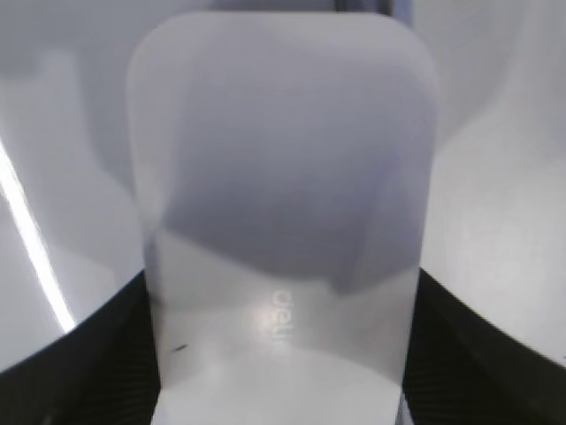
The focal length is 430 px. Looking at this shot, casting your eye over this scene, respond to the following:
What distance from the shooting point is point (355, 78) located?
84mm

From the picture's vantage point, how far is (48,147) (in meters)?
0.122

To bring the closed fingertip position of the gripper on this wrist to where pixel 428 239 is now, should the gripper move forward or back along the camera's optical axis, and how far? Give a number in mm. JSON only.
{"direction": "forward", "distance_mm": 28}

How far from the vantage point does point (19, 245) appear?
0.444 feet

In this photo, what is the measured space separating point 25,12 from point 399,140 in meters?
0.096

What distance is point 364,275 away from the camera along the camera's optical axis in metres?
0.097

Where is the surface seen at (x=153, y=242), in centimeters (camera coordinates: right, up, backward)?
(-2.9, -1.0, -9.4)

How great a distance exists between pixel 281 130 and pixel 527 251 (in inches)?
4.42

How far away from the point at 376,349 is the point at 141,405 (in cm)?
5.5

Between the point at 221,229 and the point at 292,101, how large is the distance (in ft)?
0.101

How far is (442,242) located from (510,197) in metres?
0.026

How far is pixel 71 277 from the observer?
0.460ft

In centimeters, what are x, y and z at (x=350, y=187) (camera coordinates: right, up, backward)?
(1.4, 0.2, -9.0)

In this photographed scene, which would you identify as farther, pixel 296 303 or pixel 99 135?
pixel 99 135

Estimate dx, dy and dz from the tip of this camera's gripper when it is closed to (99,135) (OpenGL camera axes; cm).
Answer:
(-5.0, 4.2, 0.0)

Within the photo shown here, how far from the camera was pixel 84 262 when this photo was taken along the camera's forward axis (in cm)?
13.8

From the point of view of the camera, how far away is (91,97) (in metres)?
0.117

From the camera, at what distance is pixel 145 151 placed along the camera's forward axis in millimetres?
88

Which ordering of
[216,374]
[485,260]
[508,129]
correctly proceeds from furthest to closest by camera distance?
[485,260] > [508,129] > [216,374]

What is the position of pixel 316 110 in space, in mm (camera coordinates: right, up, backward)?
(6, 17, -86)

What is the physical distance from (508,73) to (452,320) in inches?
3.10

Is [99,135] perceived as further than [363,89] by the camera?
Yes

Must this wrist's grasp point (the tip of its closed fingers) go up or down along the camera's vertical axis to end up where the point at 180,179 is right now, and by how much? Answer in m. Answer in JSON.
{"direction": "up", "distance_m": 0.029}

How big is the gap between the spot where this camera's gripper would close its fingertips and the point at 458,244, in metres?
0.068

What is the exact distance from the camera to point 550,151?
5.38 inches

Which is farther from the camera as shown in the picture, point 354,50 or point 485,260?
point 485,260

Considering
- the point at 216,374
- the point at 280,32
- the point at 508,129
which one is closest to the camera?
the point at 280,32
